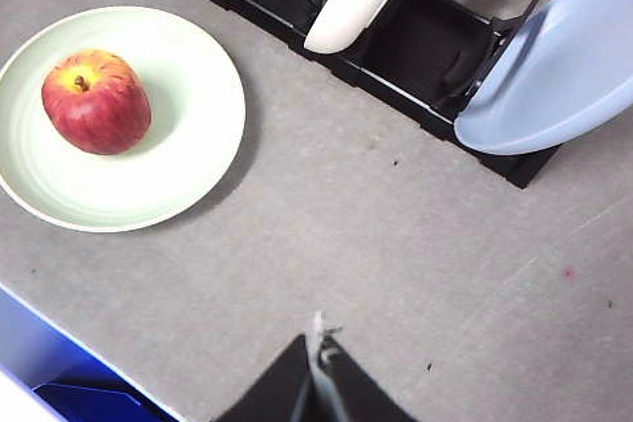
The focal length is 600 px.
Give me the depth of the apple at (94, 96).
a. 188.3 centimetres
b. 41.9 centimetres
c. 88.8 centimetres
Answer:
b. 41.9 centimetres
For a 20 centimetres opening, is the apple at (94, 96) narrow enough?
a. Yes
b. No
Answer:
a. Yes
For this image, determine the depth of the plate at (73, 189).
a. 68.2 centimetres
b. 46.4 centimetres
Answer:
b. 46.4 centimetres
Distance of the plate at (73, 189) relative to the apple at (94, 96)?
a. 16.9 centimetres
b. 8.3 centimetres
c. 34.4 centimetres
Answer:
b. 8.3 centimetres
